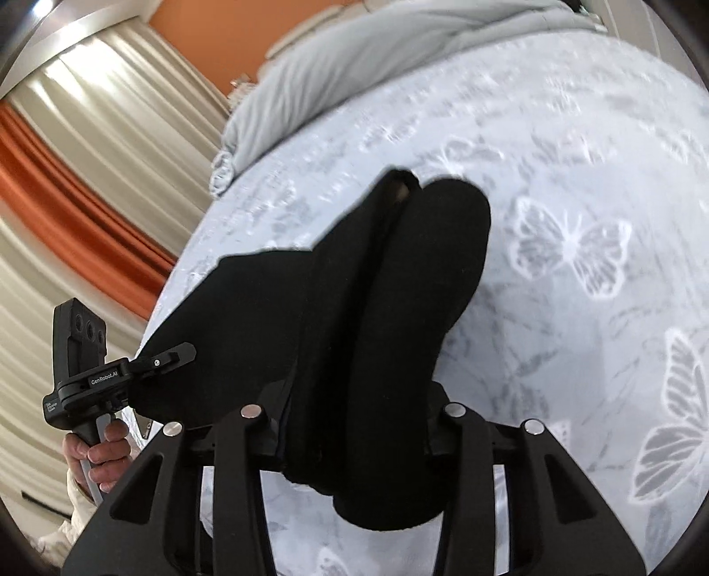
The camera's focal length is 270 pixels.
Could you check which is nearer to the camera, the spot at pixel (385, 292) or the spot at pixel (156, 216)?
A: the spot at pixel (156, 216)
B: the spot at pixel (385, 292)
B

How far is the spot at pixel (417, 128) away from the spot at pixel (461, 319)?
A: 0.344 m
B: 0.213 m
A

Which one is deeper in the image, the spot at pixel (465, 113) or the spot at pixel (584, 254)?
A: the spot at pixel (584, 254)
B: the spot at pixel (465, 113)
B

Tell me the distance from the camera to the spot at pixel (461, 319).
A: 0.379 m
B: 0.184 m
B

Quick one: depth of the spot at pixel (312, 98)?
A: 7.407 m
B: 0.730 m
C: 3.421 m
D: 1.580 m
B

What's the range from the camera to the spot at pixel (417, 128)?
A: 0.679 m
B: 1.216 m
C: 0.211 m
D: 0.379 m
D

